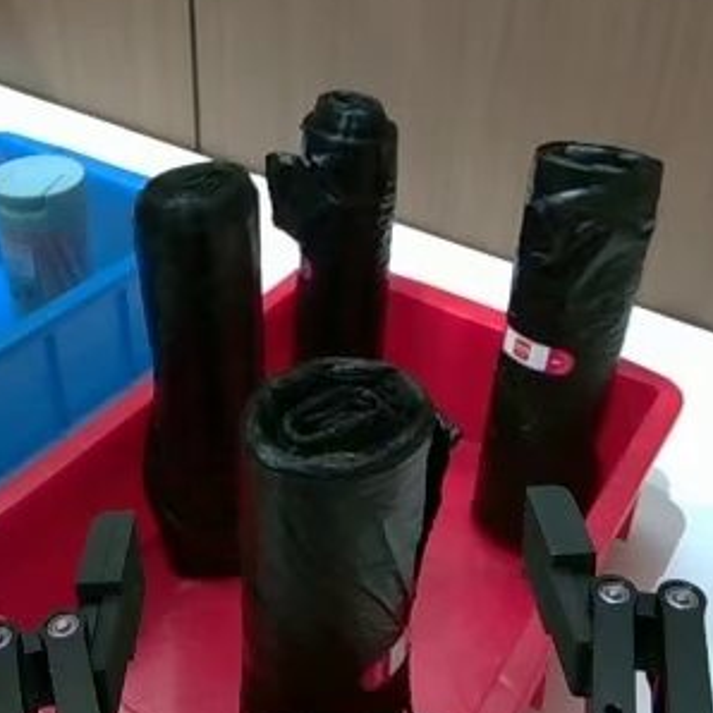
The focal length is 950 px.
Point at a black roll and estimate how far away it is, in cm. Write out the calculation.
Position in the image: (350, 441)
Opposite edges: (242, 545), (422, 549)
Apparent span = sqrt((422 - 242)**2 + (549 - 545)**2) = 180 px
True span ~ 4.2 cm
Depth = focal length * true span / apparent span = 950 * 4.2 / 180 = 22.2 cm
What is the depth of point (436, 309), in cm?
42.0
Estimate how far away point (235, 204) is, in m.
0.301
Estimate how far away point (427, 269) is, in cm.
58.3
